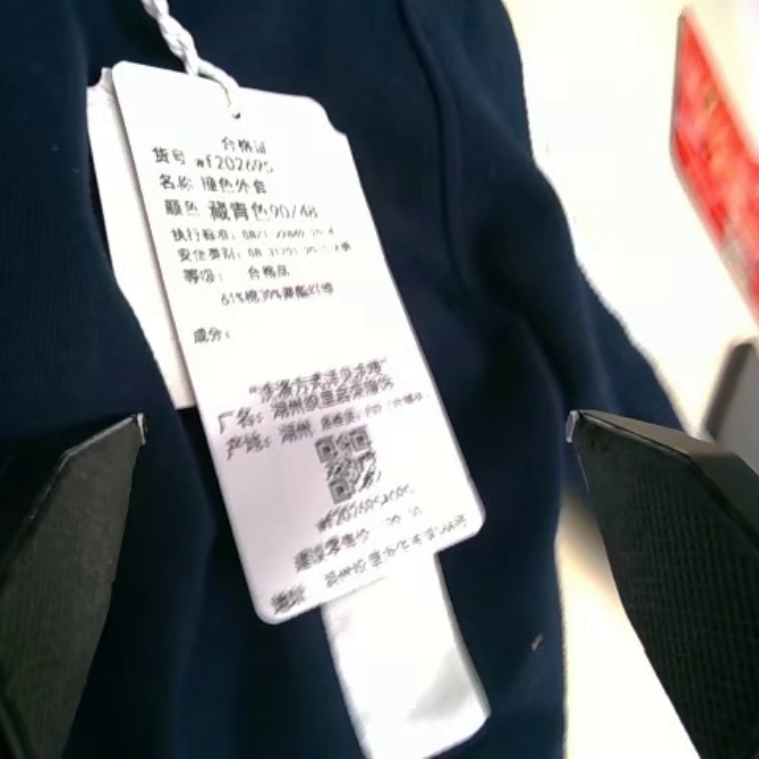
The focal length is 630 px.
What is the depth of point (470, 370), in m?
0.16
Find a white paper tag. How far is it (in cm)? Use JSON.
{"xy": [282, 366], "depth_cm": 12.6}
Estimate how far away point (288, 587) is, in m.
0.11
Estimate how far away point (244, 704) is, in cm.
10.2
